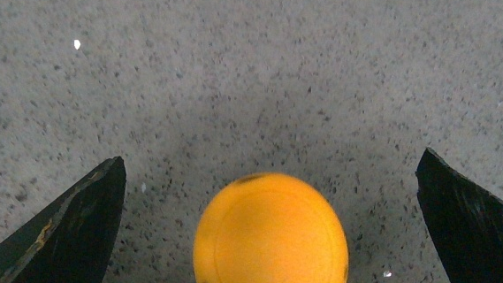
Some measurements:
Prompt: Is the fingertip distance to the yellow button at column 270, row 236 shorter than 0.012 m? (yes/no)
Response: no

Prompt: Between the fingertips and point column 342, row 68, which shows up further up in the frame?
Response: point column 342, row 68

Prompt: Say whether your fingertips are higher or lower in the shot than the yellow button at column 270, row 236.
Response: higher

